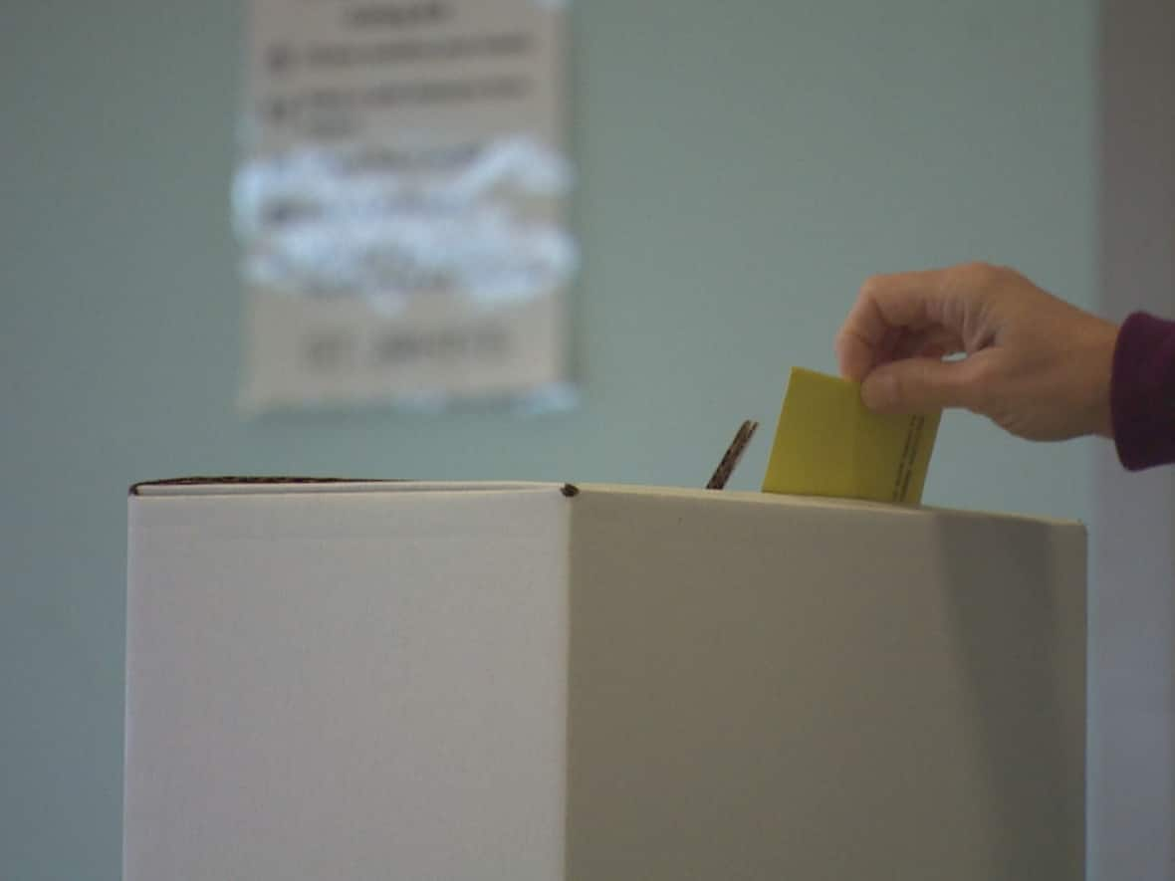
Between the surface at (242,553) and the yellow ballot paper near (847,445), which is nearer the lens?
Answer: The surface at (242,553).
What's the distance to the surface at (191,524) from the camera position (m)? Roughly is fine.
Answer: 0.78 m.
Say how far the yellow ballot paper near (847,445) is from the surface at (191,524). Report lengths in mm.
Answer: 318 mm.
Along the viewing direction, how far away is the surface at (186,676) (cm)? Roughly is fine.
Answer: 77 cm.
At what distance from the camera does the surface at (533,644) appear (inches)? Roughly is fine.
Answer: 28 in.
